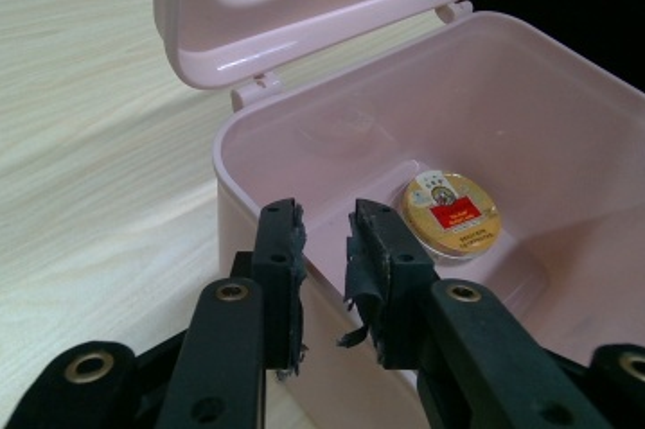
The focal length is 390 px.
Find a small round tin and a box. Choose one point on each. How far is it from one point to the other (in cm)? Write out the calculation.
Small round tin: pixel (450, 212), depth ≈ 27.0 cm
Box: pixel (482, 103), depth ≈ 26.3 cm
Gap in the image plane ≈ 7.7 cm
Depth gap = 27.0 - 26.3 = 0.7 cm
Straight-line distance = √(gap in the image plane² + depth gap²) = √(7.7² + 0.7²) = 7.7 cm
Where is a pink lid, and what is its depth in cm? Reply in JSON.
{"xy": [230, 36], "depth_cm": 15.0}
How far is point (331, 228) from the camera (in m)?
0.27
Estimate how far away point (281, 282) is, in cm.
7.9
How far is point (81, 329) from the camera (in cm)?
21.2
